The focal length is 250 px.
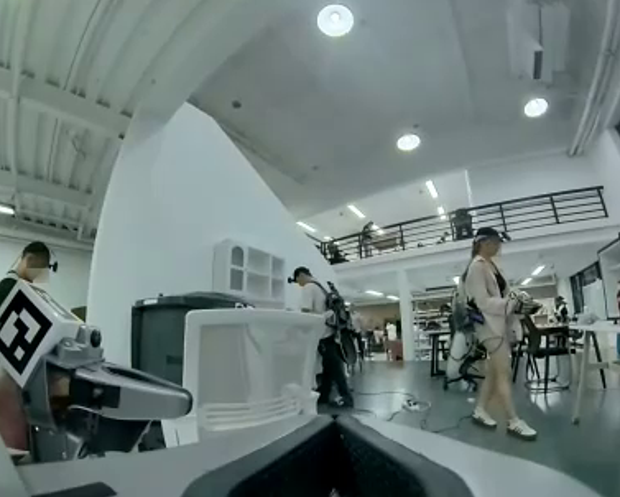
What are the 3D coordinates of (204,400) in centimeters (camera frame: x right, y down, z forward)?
(-33.0, 44.3, 64.1)

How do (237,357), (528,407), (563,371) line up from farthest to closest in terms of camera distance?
(563,371)
(528,407)
(237,357)

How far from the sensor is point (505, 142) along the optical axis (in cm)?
477.6

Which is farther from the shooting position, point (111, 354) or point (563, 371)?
point (563, 371)

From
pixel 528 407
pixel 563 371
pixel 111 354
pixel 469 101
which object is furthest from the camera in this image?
pixel 469 101

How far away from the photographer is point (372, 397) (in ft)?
8.272

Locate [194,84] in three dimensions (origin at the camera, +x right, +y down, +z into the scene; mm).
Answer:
(-784, -1128, 1550)

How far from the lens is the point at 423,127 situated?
4938 millimetres

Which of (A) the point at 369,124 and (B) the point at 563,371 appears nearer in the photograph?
(B) the point at 563,371

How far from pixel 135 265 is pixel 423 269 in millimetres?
5621

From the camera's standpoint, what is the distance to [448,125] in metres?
4.823

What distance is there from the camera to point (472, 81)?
3811 millimetres

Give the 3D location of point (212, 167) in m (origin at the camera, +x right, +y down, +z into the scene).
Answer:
(-1.254, -1.074, 3.197)

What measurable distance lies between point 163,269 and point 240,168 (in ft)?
6.333

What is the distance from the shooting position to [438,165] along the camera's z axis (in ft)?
18.683

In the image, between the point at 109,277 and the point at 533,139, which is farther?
the point at 533,139

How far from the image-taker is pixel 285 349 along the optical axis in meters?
0.787

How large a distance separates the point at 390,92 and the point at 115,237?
16.017 ft

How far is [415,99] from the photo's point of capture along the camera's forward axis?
4397 millimetres

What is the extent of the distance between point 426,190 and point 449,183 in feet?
2.032

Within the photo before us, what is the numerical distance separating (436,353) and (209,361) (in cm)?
396.8

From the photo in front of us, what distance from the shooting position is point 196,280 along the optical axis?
2659mm

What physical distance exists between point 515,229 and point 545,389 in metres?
4.038
